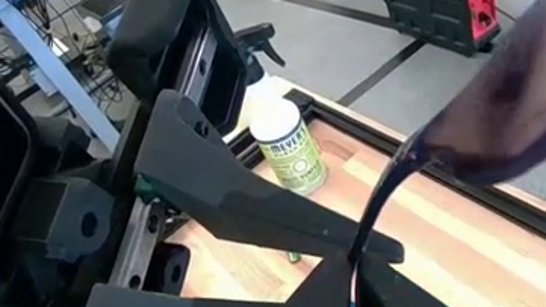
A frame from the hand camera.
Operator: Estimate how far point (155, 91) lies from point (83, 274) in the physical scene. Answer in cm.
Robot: They're about 6.4 centimeters apart.
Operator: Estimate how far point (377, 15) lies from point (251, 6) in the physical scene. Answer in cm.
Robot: They're about 93.6 centimeters apart.
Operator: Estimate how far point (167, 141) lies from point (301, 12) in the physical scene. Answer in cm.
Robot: They're about 277.1 centimeters apart.
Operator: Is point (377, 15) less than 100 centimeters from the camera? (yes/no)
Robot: No.
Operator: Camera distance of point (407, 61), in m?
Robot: Roughly 2.091 meters from the viewpoint.
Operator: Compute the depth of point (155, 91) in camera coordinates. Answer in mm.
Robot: Around 172 millimeters.
